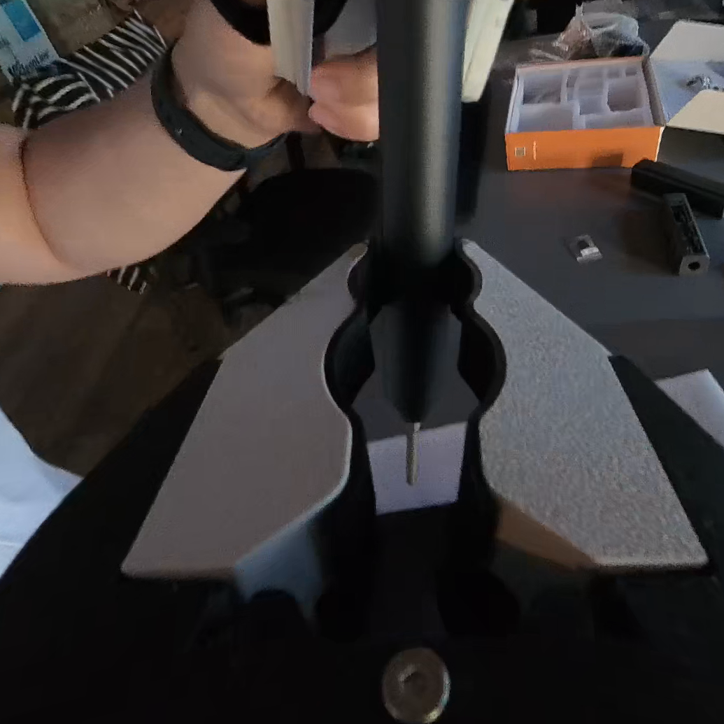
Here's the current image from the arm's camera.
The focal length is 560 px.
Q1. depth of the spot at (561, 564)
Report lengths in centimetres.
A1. 6.6 cm

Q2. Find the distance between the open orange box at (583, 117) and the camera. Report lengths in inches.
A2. 40.9 in

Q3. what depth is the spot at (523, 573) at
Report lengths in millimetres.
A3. 73 mm

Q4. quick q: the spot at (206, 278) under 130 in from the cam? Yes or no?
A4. yes

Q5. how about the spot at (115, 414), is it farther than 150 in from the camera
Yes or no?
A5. no

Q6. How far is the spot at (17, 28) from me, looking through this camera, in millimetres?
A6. 2727 mm

